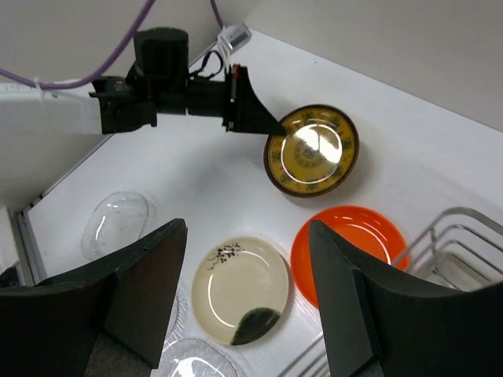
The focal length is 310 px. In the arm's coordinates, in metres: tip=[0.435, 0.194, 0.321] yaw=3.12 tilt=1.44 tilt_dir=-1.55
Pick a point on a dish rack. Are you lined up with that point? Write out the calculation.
Dish rack: pixel (464, 236)
Where the gripper would land if lowered vertically: (330, 321)
Offset right in the image: about 0.179 m
Offset up in the image: about 0.092 m
Image right, in the arm's axes = (cos(yaw), sin(yaw)) = (cos(3.12), sin(3.12)) = (-1.000, 0.022)
Image up, in the arm's axes = (-sin(yaw), cos(yaw)) = (-0.022, -1.000)
Move = offset right * image right + offset up * image up = 0.179 * (-1.000, 0.022) + 0.092 * (-0.022, -1.000) = (-0.181, -0.088) m
New position = tip + move = (0.435, 0.194) + (-0.181, -0.088) = (0.254, 0.106) m
Distance to move = sqrt((-0.181)^2 + (-0.088)^2) = 0.201 m
Lined up (within 0.02 m)? 0.201 >= 0.02, so no
